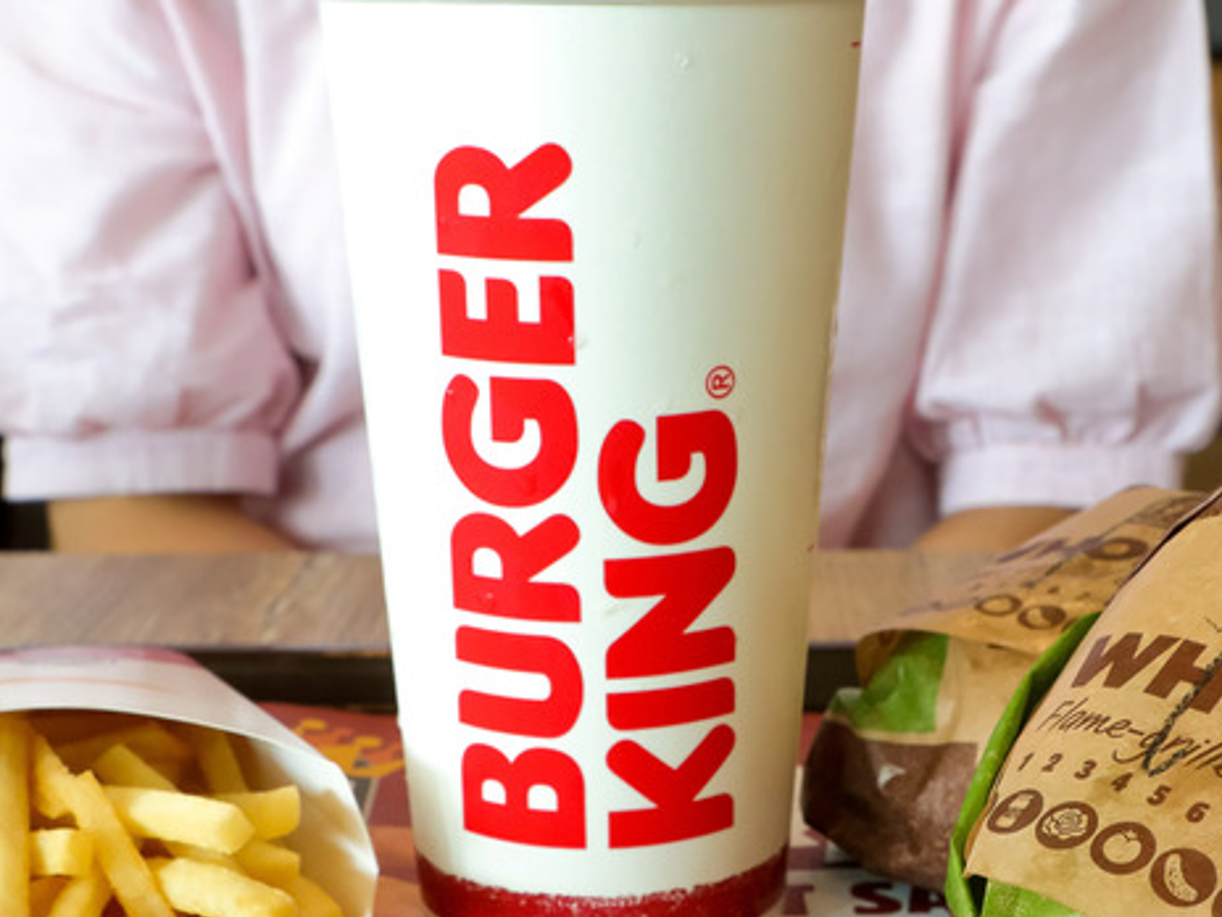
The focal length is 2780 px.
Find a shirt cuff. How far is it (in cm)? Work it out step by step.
Position in the image: (140, 465)
Endpoints: (6, 470), (277, 462)
Size in the image = sqrt((277 - 6)^2 + (470 - 462)^2) = 271 px
Real size: about 10.3 cm
Depth = focal length * real size / size in the image = 2780 * 10.3 / 271 = 105.7 cm
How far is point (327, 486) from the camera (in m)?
1.094
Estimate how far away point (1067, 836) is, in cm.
51.6
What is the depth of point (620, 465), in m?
0.569
